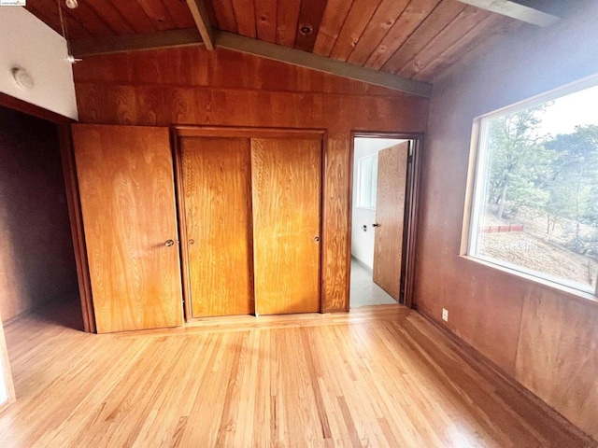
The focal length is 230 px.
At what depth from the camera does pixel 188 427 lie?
1260 mm

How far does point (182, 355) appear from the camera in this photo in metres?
1.84

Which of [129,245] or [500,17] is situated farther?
[129,245]

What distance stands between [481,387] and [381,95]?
245 centimetres

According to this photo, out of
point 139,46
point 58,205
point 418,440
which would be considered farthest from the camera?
point 58,205

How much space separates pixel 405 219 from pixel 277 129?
5.40ft

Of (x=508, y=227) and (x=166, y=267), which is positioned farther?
(x=166, y=267)

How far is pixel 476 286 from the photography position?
5.83 feet

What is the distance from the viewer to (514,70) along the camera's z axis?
1479 mm

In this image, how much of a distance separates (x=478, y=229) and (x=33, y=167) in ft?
14.5

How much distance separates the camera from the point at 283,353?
1.85 metres

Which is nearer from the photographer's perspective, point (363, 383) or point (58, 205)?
point (363, 383)

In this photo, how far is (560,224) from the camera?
4.34 ft

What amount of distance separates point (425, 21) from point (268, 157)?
1.47 metres

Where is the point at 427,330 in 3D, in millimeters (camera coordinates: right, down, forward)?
(1189, 990, 2133)

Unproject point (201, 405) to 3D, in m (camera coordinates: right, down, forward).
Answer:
(-0.59, 1.10, 1.39)

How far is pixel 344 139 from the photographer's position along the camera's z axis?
2236 mm

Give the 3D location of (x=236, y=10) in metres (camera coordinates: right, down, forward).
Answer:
(-0.44, -1.51, 1.63)

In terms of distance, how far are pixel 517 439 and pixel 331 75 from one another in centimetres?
280

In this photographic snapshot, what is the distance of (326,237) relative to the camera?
7.72 feet

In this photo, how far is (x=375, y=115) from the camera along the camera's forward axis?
2236 millimetres

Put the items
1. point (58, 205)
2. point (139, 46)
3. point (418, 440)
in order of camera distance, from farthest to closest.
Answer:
point (58, 205), point (139, 46), point (418, 440)

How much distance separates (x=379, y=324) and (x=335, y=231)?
99cm
